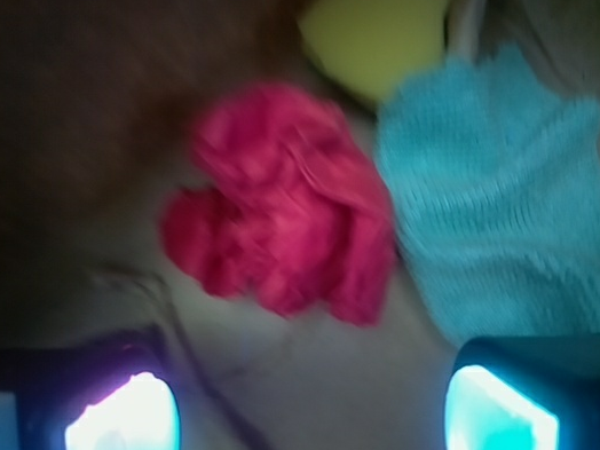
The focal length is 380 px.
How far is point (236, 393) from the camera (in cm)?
12.5
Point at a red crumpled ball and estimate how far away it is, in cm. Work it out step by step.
Pixel: (284, 218)
Edge pixels: (260, 303), (319, 99)
Size in pixels = sqrt((319 - 260)^2 + (303 - 99)^2) = 212 px
Actual size: about 5.2 cm
Distance from the camera = focal length * actual size / size in pixels = 380 * 5.2 / 212 = 9.3 cm
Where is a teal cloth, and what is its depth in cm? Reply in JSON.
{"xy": [511, 213], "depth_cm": 10.9}
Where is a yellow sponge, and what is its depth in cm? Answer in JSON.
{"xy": [380, 23], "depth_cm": 10.8}
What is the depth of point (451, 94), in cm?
10.7
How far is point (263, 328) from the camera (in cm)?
12.8
